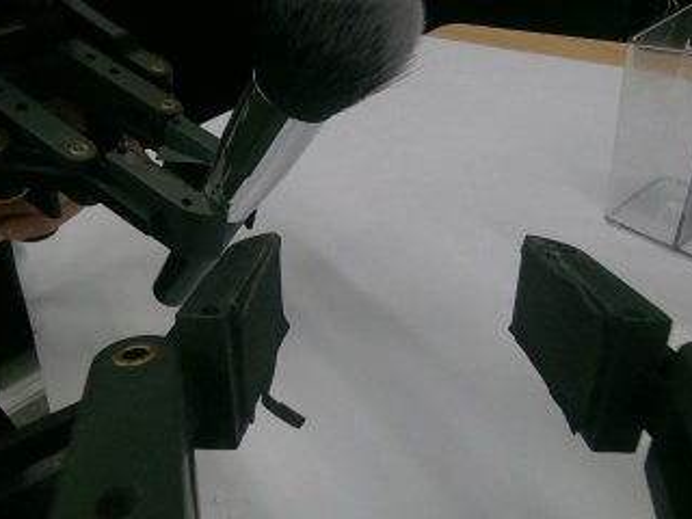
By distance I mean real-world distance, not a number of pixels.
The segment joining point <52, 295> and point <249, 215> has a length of 9.8 inches.
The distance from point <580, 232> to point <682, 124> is 3.1 inches.
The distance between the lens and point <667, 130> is 8.2 inches.
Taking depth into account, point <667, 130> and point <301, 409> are 8.3 inches apart.
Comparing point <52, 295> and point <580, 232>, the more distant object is point <52, 295>.
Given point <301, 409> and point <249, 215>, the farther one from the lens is point <301, 409>.
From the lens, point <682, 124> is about 7.9 inches away.
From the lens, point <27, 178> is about 5.5 inches away.
